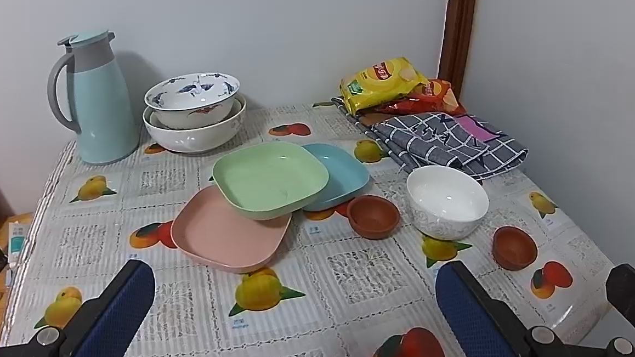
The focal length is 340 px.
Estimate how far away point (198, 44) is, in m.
0.64
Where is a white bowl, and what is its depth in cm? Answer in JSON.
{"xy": [449, 203], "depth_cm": 45.5}
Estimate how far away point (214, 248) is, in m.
0.41
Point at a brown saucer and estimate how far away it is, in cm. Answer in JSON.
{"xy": [513, 245], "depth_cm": 39.1}
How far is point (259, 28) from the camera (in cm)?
66.6
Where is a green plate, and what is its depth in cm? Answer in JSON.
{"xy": [266, 180], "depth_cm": 47.6}
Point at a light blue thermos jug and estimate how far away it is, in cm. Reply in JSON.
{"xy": [102, 119], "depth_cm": 52.0}
